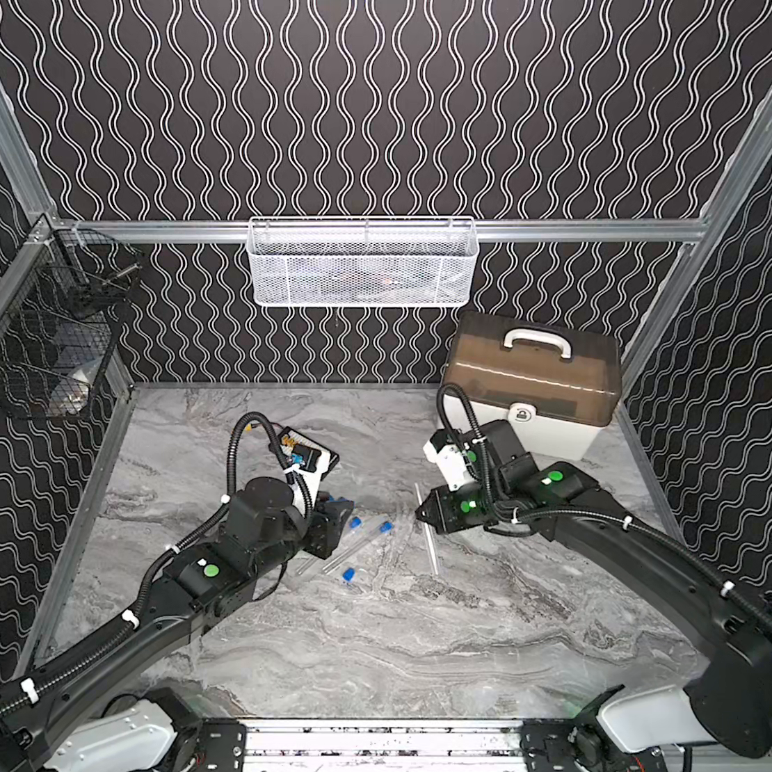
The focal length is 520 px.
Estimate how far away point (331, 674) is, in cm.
83.7
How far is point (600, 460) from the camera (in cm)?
110.3
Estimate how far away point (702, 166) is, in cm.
88.2
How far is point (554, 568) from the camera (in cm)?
94.7
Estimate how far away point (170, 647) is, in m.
0.519
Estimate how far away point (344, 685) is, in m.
0.820
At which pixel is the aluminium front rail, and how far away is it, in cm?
(275, 754), 77.2 cm
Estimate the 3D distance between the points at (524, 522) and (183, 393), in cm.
88.9
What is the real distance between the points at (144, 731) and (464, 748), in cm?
46.2
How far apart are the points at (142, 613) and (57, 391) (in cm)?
49.4
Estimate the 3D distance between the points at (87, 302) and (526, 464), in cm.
79.8
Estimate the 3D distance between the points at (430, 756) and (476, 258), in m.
0.789
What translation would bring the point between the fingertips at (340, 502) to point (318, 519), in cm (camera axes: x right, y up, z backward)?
-2.8, -1.0, 10.4
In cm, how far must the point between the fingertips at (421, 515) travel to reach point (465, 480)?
11.7
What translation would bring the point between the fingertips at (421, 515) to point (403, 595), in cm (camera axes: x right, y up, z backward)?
-1.9, -15.5, -9.2
